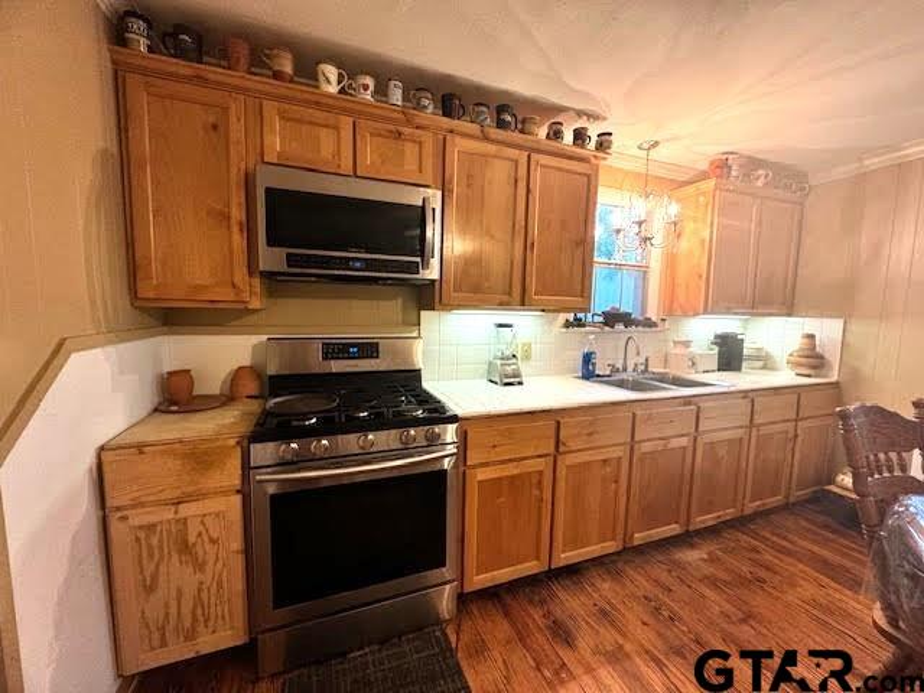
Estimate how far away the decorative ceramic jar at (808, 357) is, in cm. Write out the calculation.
Edge pixels: (806, 332), (806, 377)
Real span ≈ 33.6 cm
Apparent span = 377 − 332 = 45 px
Focal length ≈ 390 px
Distance from the camera = focal length × real span ÷ apparent span = 390 × 33.6 ÷ 45 = 291.2 cm
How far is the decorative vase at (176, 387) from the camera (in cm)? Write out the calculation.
Edge pixels: (178, 369), (178, 406)
Real span ≈ 16.2 cm
Apparent span = 406 − 369 = 37 px
Distance from the camera = focal length × real span ÷ apparent span = 390 × 16.2 ÷ 37 = 170.8 cm
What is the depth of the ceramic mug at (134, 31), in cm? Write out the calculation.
Edge pixels: (134, 10), (134, 50)
Real span ≈ 14.4 cm
Apparent span = 50 − 10 = 40 px
Distance from the camera = focal length × real span ÷ apparent span = 390 × 14.4 ÷ 40 = 140.4 cm
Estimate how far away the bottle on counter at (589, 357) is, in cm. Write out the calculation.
Edge pixels: (588, 335), (588, 379)
Real span ≈ 29.2 cm
Apparent span = 379 − 335 = 44 px
Distance from the camera = focal length × real span ÷ apparent span = 390 × 29.2 ÷ 44 = 258.8 cm
